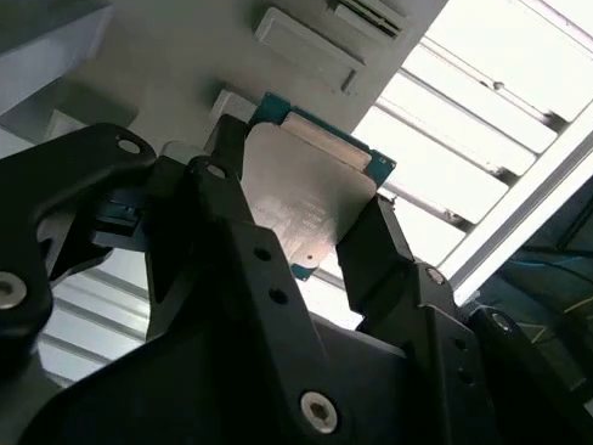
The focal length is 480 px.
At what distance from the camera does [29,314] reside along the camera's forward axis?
59 mm

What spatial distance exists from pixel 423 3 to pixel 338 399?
22.0 centimetres

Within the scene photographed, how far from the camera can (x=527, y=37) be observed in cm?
25.2

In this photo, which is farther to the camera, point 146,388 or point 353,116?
point 353,116

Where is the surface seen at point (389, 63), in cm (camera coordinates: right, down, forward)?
(4.8, -8.3, 24.9)

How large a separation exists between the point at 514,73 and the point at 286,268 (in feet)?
0.758

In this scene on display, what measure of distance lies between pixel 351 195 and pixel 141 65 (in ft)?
0.525

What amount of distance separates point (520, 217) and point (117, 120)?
0.825 ft

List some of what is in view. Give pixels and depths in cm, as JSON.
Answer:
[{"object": "cpu", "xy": [308, 203], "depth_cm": 14.4}]

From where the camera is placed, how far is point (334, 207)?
0.478 ft

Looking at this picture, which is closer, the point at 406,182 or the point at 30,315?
the point at 30,315

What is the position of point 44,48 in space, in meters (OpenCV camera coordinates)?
(-0.096, -0.066, 0.174)

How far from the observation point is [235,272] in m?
0.080

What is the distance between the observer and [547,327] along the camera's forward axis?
145.9cm

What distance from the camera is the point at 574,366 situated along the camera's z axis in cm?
157.9

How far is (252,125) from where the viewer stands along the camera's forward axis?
0.438 feet

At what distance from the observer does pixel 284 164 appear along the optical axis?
0.449ft

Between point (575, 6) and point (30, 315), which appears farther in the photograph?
point (575, 6)
